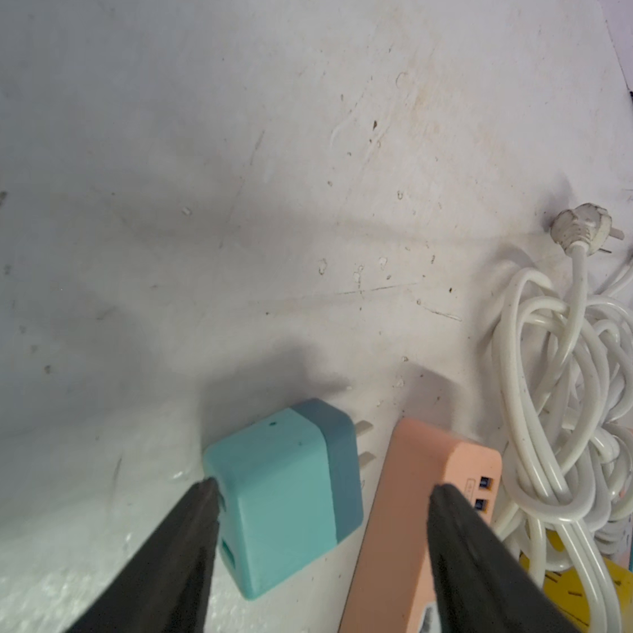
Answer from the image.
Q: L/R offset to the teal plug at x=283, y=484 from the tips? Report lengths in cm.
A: left 1.4 centimetres
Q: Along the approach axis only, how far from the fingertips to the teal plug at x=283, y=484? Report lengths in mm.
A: about 15 millimetres
